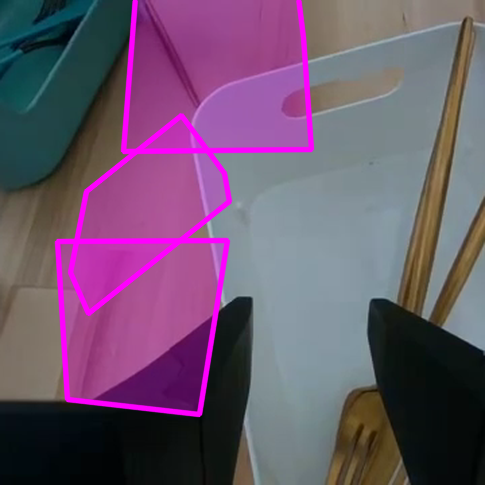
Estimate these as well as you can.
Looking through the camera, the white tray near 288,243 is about 9.5 inches away.
